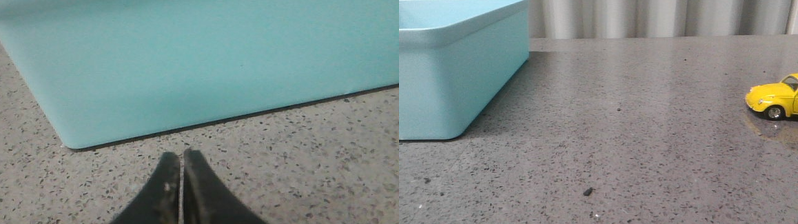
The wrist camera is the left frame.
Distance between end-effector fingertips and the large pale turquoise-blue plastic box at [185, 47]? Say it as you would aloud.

Seven centimetres.

